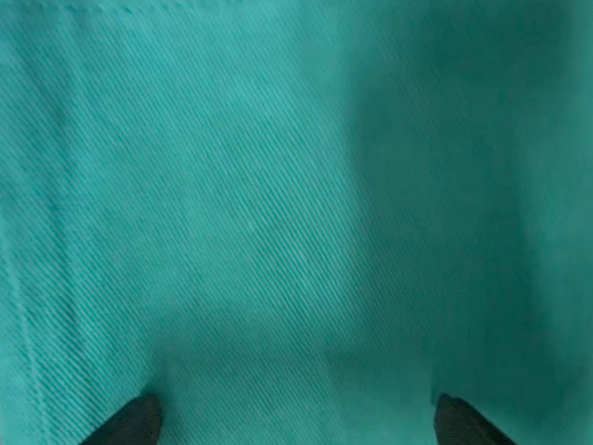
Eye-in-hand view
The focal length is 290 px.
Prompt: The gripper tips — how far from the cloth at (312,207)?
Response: Close to 0.062 m.

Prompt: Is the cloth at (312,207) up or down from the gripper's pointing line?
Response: Move the gripper up.

